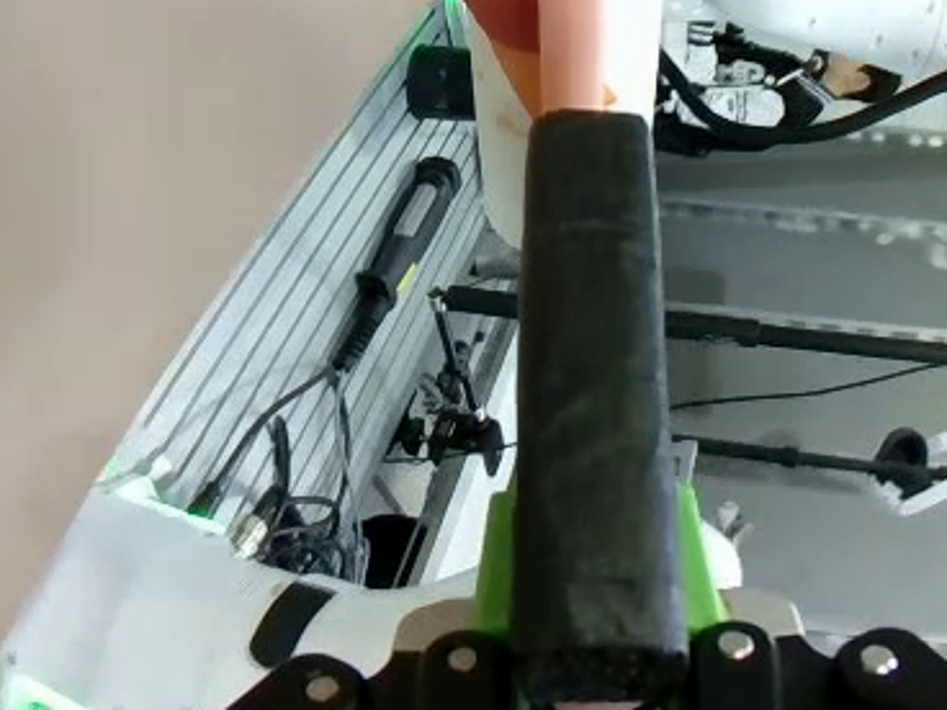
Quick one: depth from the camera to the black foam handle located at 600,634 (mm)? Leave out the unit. 92
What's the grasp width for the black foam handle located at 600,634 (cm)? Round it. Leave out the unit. 2
